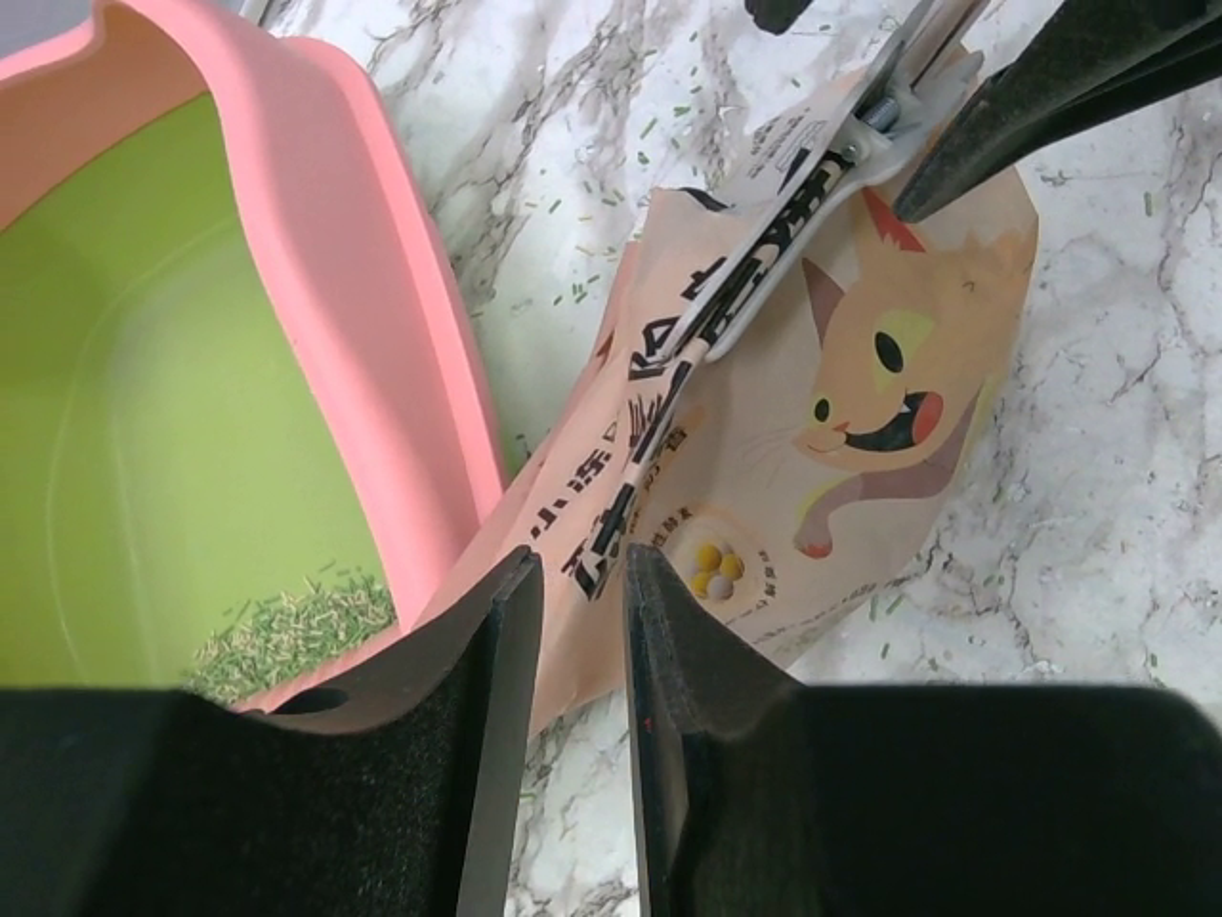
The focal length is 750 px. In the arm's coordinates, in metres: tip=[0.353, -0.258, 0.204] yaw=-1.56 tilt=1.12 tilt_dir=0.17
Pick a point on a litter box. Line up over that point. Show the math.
Litter box: pixel (249, 419)
Spot straight below the gripper: (608, 568)
Error right in the image ≈ -0.261 m
Error up in the image ≈ 0.103 m
Image right, in the arm's axes = (cos(yaw), sin(yaw)) = (cos(-1.56), sin(-1.56)) = (0.011, -1.000)
Image up, in the arm's axes = (-sin(yaw), cos(yaw)) = (1.000, 0.011)
Move = error right × image right + error up × image up = -0.261 × (0.011, -1.000) + 0.103 × (1.000, 0.011) = (0.100, 0.262) m
New position = tip + move = (0.353, -0.258) + (0.100, 0.262) = (0.453, 0.004) m
Length of the move = √(0.100² + 0.262²) = 0.280 m
Already lined up (within 0.02 m)? 0.280 ≥ 0.02, so no
